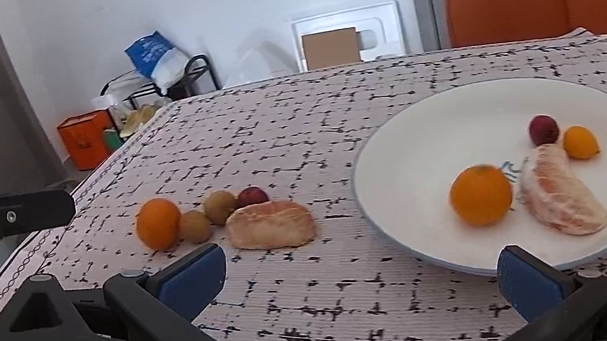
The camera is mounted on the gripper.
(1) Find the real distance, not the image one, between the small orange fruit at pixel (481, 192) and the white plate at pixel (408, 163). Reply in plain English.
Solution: About 8 centimeters apart.
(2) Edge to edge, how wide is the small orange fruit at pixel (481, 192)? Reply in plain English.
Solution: 4 centimeters, roughly.
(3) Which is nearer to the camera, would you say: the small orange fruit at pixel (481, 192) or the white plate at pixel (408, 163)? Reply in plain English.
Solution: Pretty sure it's the small orange fruit.
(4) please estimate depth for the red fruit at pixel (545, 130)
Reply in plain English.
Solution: 30 centimeters.
